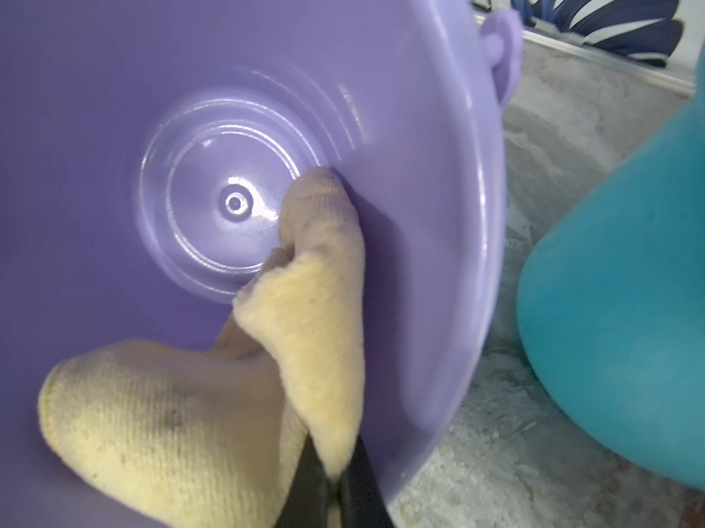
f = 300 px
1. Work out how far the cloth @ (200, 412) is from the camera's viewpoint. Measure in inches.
3.4 inches.
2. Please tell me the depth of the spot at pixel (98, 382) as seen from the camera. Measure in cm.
8.5 centimeters.
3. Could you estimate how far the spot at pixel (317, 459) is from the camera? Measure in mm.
71 millimeters.
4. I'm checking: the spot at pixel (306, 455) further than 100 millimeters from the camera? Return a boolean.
False
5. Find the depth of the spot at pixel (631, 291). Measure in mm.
129 millimeters.
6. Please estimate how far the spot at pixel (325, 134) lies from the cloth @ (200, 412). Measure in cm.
10.3 centimeters.
